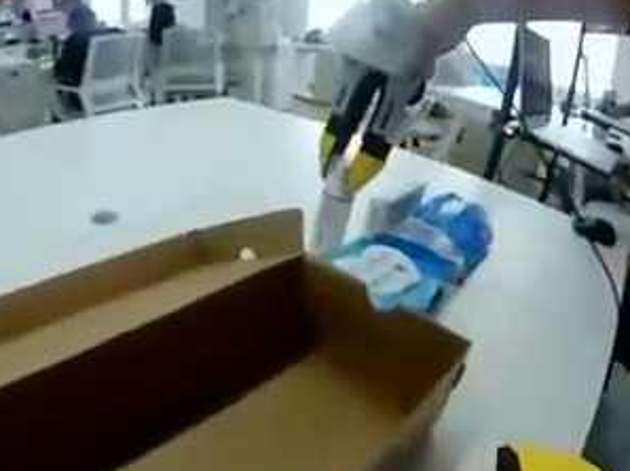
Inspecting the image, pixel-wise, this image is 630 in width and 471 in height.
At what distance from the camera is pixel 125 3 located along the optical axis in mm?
5124

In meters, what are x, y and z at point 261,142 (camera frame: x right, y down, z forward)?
(-0.111, -0.197, 0.929)

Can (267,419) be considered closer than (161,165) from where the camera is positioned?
Yes

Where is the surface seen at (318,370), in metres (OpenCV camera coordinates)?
(0.004, 0.112, 0.360)

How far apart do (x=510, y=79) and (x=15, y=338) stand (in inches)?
46.72

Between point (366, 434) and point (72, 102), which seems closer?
point (366, 434)

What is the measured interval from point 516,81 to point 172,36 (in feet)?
8.838

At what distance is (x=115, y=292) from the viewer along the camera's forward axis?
0.388m

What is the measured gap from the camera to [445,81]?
373.3 centimetres

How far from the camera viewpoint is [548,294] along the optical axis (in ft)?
1.727

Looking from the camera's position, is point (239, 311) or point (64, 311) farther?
point (64, 311)

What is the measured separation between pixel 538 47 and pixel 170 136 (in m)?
0.971

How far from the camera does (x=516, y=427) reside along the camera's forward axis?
326 millimetres

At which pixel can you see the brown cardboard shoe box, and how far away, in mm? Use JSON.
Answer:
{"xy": [191, 431], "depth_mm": 283}

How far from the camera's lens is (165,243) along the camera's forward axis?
433mm

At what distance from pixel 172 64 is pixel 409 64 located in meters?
3.128

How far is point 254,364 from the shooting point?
343 mm

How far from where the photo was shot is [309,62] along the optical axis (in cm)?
481.3
